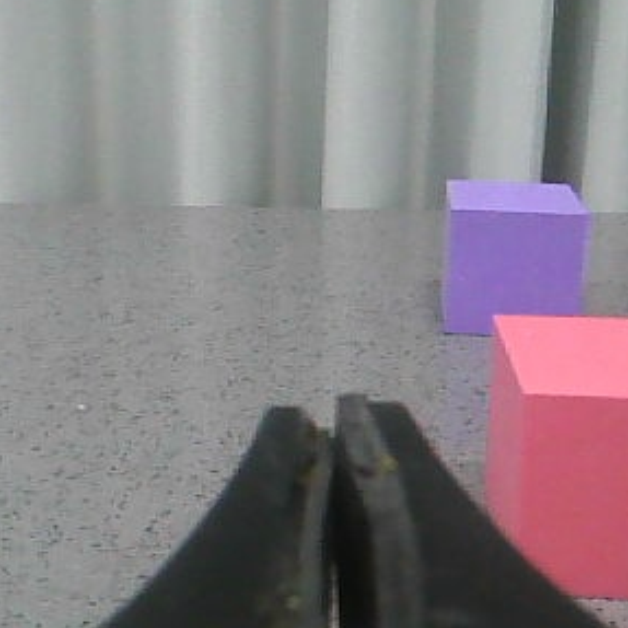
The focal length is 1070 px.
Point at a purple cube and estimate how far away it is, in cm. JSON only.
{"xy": [515, 235], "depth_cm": 47.9}
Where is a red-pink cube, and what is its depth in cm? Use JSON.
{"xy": [618, 421], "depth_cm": 28.6}
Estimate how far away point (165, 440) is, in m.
0.385
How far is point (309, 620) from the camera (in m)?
0.076
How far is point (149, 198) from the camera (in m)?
0.741
